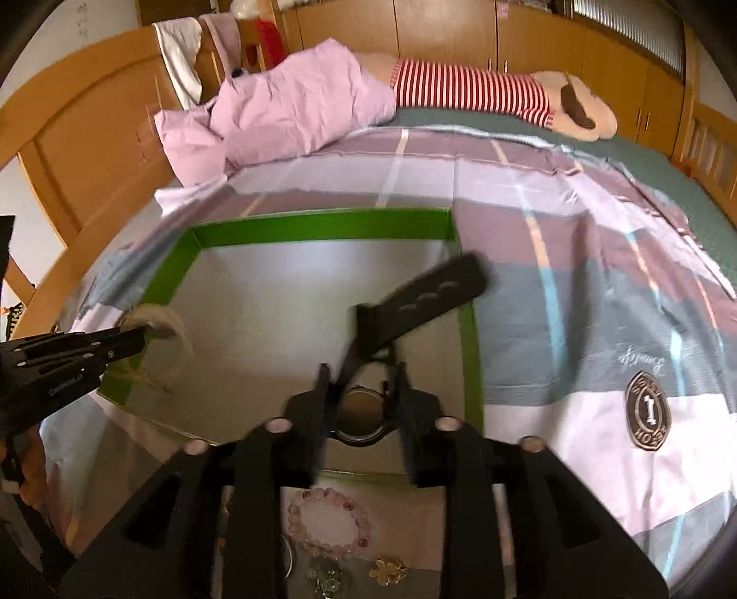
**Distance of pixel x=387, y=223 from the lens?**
Approx. 24.5 cm.

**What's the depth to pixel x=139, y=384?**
Approx. 19.3 cm.

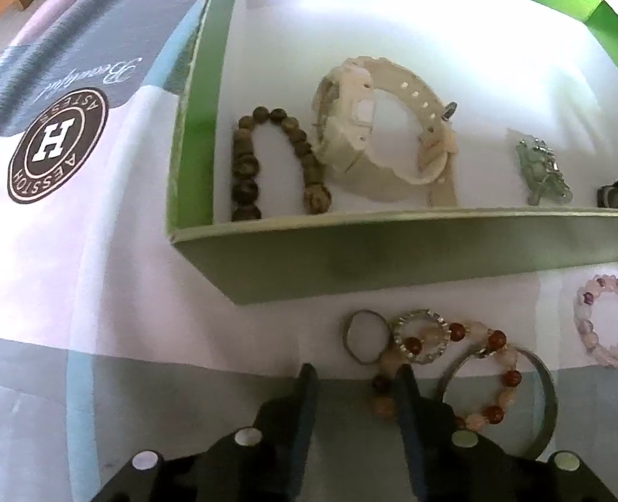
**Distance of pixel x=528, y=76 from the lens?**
Approx. 18.5 cm.

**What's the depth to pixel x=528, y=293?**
Approx. 13.4 cm.

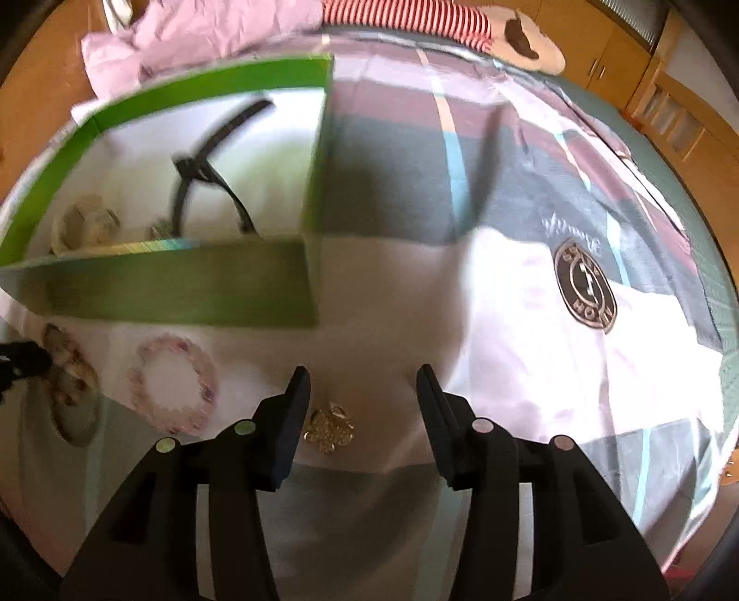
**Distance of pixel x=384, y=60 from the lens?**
Approx. 35.6 cm.

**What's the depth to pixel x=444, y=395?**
Approx. 9.6 cm.

